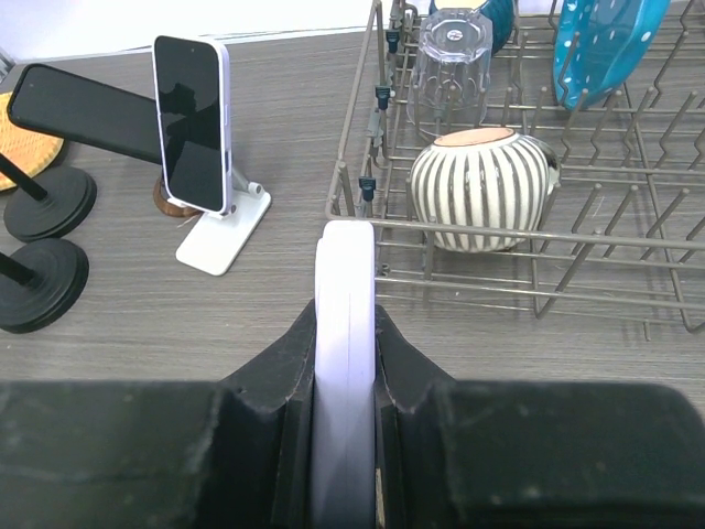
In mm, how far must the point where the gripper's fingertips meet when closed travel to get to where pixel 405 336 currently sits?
240

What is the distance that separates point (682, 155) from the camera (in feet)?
1.392

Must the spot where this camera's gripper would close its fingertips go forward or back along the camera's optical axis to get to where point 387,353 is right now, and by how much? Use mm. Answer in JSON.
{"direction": "back", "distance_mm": 53}

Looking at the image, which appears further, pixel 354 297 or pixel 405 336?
pixel 405 336

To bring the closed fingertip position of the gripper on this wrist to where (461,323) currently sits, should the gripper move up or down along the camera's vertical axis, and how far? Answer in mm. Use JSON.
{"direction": "down", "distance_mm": 34}

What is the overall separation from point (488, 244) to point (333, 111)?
31.1 centimetres

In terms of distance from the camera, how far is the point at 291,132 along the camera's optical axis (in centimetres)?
52.9

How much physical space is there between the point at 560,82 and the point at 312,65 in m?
0.318

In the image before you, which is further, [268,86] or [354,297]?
[268,86]

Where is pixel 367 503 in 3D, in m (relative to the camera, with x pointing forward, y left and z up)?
(0.081, -0.002, -0.045)

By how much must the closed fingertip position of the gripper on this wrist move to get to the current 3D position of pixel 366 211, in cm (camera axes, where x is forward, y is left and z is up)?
(19.0, -1.2, 5.9)

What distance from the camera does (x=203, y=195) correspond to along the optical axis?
15.95 inches

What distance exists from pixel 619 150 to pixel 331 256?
17.88 inches

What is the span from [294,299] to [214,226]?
12.9 centimetres

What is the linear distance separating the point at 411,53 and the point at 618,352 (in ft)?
1.294

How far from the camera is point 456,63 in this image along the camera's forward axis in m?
0.368

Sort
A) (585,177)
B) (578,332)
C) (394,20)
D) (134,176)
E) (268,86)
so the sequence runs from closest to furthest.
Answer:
(578,332) < (585,177) < (394,20) < (134,176) < (268,86)

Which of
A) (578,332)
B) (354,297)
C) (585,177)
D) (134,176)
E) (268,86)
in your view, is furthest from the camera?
(268,86)

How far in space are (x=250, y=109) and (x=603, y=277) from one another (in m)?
0.455

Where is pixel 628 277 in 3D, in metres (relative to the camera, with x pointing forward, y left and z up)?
(0.373, -0.240, -0.012)

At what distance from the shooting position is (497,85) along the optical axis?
1.666 ft

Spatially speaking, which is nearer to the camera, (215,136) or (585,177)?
(215,136)

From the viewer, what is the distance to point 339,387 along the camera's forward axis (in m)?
0.085

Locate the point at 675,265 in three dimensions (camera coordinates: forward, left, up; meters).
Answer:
(0.339, -0.256, -0.001)

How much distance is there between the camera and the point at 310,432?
0.288ft

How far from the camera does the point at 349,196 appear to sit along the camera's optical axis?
0.288 m

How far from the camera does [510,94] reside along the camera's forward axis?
476mm
